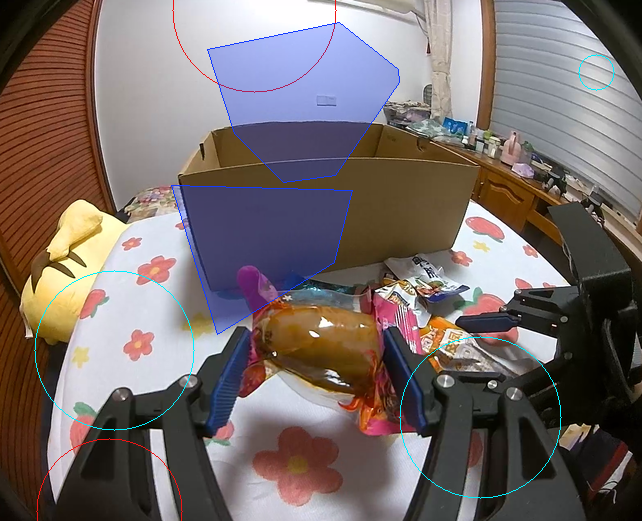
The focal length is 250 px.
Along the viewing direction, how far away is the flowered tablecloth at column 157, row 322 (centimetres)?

19.7cm

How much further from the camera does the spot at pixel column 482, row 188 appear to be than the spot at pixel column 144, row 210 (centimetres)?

32.8cm

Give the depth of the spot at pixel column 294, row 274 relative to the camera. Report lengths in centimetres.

23.9cm

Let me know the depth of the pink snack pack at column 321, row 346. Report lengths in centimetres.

9.0cm

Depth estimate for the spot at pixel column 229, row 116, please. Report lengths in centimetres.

162.8cm

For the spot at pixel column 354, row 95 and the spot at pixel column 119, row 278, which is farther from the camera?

The spot at pixel column 354, row 95

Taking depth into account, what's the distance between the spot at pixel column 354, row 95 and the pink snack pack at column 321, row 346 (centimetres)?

227.4cm

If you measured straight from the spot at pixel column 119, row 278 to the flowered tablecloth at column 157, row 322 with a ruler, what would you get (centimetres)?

11.0cm

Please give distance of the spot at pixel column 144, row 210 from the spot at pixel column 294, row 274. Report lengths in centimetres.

105.8cm

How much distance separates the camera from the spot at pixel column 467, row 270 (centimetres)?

27.8cm

